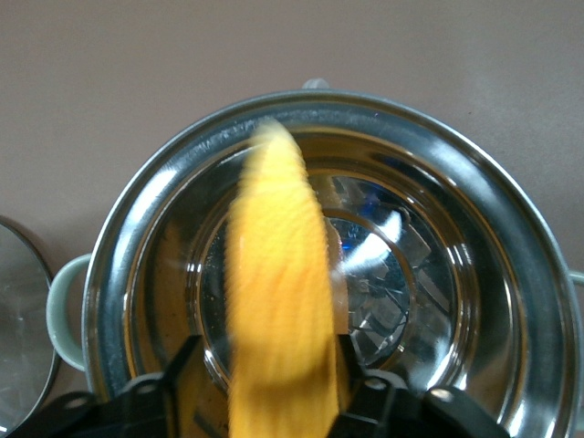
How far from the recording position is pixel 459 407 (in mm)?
98

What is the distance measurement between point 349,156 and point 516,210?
0.292 ft

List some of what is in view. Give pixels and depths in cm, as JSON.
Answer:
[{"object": "yellow-orange tapered corn cob", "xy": [273, 301], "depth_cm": 16.5}]

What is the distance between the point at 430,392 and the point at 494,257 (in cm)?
10.7

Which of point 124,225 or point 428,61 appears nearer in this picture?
point 124,225

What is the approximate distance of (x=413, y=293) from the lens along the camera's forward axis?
0.237 metres

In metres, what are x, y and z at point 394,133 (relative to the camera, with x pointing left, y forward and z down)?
(-0.051, 0.180, -0.044)

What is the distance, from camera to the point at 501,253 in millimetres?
177

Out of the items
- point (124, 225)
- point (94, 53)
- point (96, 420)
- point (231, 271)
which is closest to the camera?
point (96, 420)

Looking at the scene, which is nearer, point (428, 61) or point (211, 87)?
point (428, 61)

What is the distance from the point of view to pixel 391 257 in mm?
241

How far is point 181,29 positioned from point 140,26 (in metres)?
0.042

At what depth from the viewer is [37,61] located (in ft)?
1.123

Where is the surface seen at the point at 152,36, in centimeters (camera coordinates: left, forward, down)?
(13.0, 32.1, -16.9)

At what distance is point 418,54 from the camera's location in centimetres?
28.1

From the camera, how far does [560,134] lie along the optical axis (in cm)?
26.0

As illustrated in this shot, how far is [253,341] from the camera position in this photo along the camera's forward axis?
16.3cm
